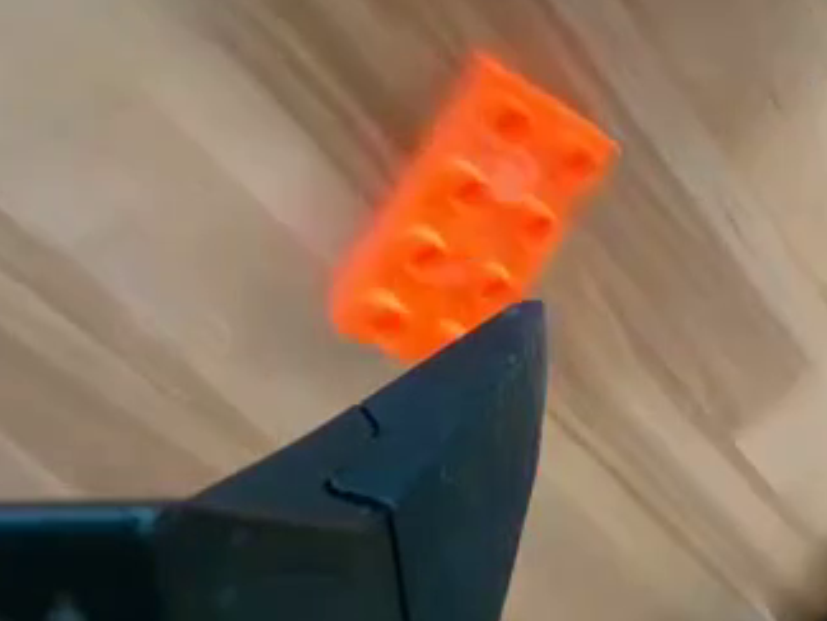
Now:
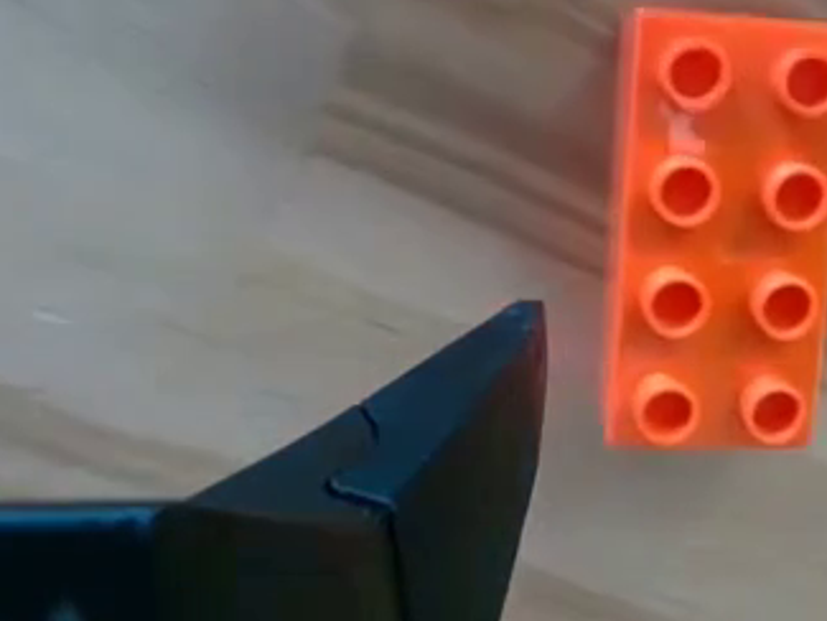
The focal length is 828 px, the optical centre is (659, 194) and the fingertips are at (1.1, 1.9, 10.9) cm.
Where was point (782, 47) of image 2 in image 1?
[570, 135]
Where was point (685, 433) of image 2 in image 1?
[391, 339]
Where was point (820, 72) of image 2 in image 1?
[586, 162]
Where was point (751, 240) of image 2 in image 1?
[493, 239]
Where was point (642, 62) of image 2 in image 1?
[476, 96]
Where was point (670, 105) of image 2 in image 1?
[483, 133]
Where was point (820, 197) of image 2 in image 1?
[549, 233]
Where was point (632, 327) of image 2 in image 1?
[389, 256]
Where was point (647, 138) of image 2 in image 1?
[460, 147]
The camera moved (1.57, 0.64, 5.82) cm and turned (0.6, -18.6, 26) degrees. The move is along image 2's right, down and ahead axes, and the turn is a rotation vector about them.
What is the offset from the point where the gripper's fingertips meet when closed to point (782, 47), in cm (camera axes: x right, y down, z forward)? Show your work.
Match in image 1: (570, 135)
Lens distortion: small
With the camera's turn undone = (570, 135) rotated by (-0.6, 18.6, -26) degrees = (817, 127)
Parallax in y = 127 − 47 = 80 px
Pixels from centre = 127 − 194 = -67 px
Depth = (focal length × move down − pixels from centre × move ahead) ÷ parallax = (828 × 0.64 − (-67) × 5.82) ÷ 80 = (529.92 − (-389.94)) ÷ 80 = 919.86 ÷ 80 = 11.5 cm
Right of the camera = (x − centre x) × depth ÷ focal length = (782 − 659) × 11.5 ÷ 828 = 1.7 cm
Down from the camera = (y − centre y) × depth ÷ focal length = (47 − 194) × 11.5 ÷ 828 = -2.0 cm
From the fingertips = (right, down, depth) − fingertips = (1.7, -2.0, 11.5) − (1.1, 1.9, 10.9) = (0.6, -3.9, 0.6) cm
Would the fingertips close on that exact spot? no
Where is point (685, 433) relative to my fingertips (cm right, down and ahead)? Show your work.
Match in image 1: (391, 339)
Lens distortion: small
With the camera's turn undone = (391, 339) rotated by (-0.6, 18.6, -26) degrees = (748, 383)
Parallax in x = 748 − 685 = 63 px
Pixels from centre = 748 − 659 = 89 px
Depth = (focal length × move right − pixels from centre × move ahead) ÷ parallax = (828 × 1.57 − 89 × 5.82) ÷ 63 = (1299.96 − 517.98) ÷ 63 = 781.98 ÷ 63 = 12.4 cm
Right of the camera = (x − centre x) × depth ÷ focal length = (685 − 659) × 12.4 ÷ 828 = 0.4 cm
Down from the camera = (y − centre y) × depth ÷ focal length = (433 − 194) × 12.4 ÷ 828 = 3.6 cm
From the fingertips = (right, down, depth) − fingertips = (0.4, 3.6, 12.4) − (1.1, 1.9, 10.9) = (-0.7, 1.7, 1.5) cm
Would the fingertips close on that exact spot? no
